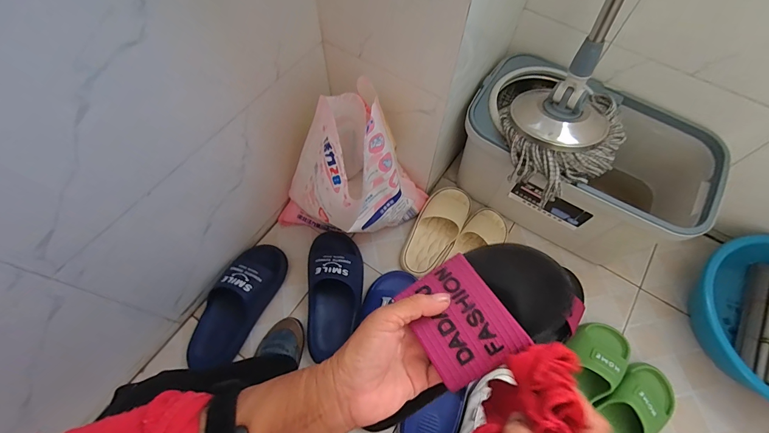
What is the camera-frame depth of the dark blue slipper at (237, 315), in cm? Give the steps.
Edge pixels: (271, 244), (191, 369)
True span across the line of sight ~ 30.1 cm
Span in the image = sqrt((271 - 191)**2 + (369 - 244)**2) = 148 px
Focal length ~ 350 px
Depth = focal length * true span / span in the image = 350 * 30.1 / 148 = 71.2 cm
